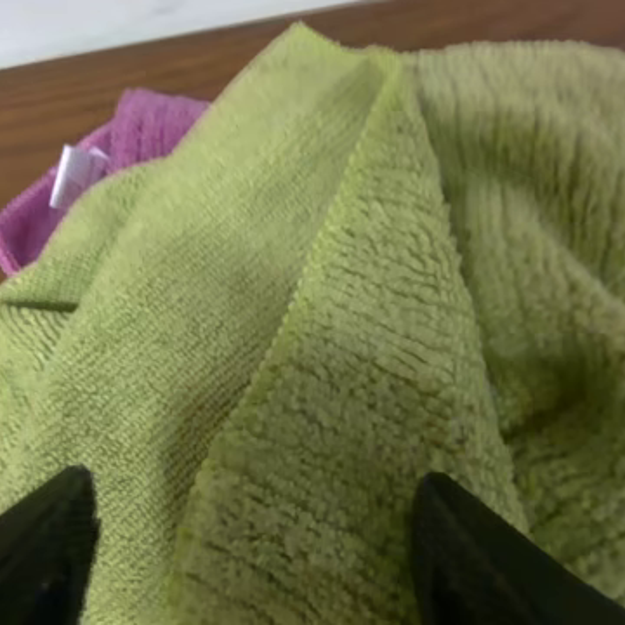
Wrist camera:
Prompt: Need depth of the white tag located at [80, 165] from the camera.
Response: 0.191 metres

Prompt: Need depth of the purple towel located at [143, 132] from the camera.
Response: 0.190 metres

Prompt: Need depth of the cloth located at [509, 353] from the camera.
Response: 0.099 metres

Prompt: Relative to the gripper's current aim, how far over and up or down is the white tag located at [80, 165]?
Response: left by 0.059 metres, then up by 0.036 metres

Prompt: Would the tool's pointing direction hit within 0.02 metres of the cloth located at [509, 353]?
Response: no

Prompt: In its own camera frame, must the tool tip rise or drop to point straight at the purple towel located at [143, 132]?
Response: up

